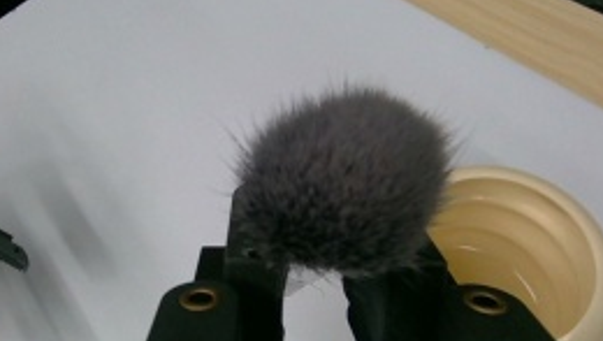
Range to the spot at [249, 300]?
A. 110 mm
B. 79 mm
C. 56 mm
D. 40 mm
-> B.
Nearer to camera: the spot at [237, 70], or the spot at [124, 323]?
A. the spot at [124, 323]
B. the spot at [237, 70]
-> A.
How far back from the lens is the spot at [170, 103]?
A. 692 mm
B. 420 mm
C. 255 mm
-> B.
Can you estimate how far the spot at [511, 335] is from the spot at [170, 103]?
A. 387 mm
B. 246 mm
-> A.
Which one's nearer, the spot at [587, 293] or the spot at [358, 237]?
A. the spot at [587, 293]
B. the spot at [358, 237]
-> B.
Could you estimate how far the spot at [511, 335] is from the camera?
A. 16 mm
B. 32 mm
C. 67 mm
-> C.
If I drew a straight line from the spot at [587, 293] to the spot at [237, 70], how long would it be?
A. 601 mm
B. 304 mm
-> B.
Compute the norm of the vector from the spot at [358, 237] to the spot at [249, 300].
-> 20 mm
